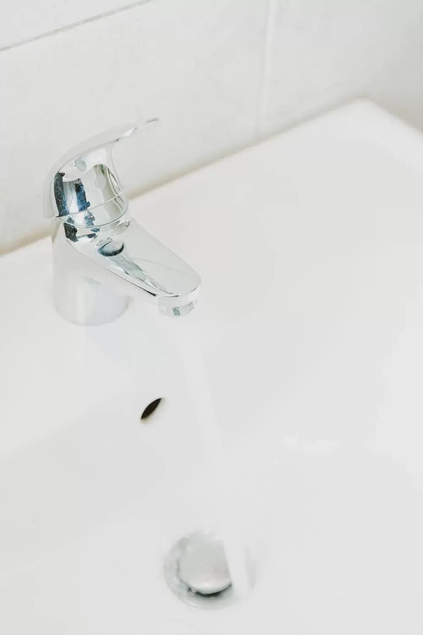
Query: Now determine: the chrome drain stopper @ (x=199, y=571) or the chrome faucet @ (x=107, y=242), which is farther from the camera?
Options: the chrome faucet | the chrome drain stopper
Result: the chrome drain stopper
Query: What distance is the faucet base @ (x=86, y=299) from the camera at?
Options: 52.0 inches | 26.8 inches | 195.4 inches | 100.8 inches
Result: 26.8 inches
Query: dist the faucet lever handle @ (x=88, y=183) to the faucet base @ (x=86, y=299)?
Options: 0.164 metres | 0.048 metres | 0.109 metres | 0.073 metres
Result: 0.109 metres
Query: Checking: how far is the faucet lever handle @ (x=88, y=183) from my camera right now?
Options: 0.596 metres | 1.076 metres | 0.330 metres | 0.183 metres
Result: 0.596 metres
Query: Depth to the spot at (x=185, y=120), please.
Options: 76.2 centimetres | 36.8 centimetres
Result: 76.2 centimetres
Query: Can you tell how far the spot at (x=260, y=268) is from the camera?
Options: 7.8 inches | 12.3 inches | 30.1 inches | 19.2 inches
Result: 30.1 inches
